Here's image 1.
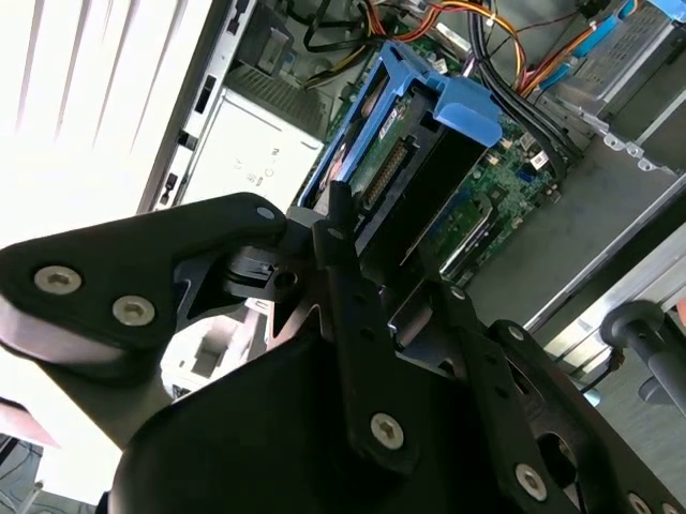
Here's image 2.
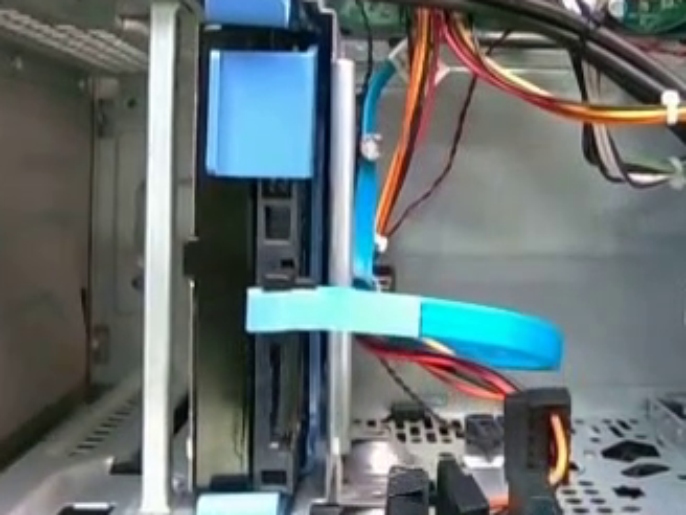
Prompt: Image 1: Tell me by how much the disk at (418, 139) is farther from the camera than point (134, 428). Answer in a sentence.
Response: The disk at (418, 139) is farther from the camera than point (134, 428) by 2.4 inches.

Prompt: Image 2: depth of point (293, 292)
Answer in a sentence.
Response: Point (293, 292) is at a depth of 6.6 inches.

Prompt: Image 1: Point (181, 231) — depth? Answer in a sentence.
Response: From the lens, point (181, 231) is about 3.5 inches away.

